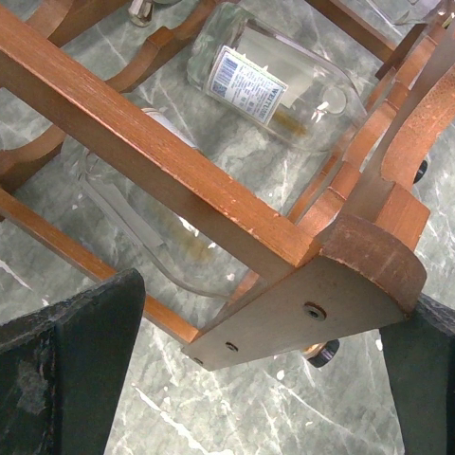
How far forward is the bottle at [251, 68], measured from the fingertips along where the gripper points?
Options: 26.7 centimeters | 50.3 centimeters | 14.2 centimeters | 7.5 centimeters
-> 26.7 centimeters
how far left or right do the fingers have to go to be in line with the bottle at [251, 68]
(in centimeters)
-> Left: 1.8 centimeters.
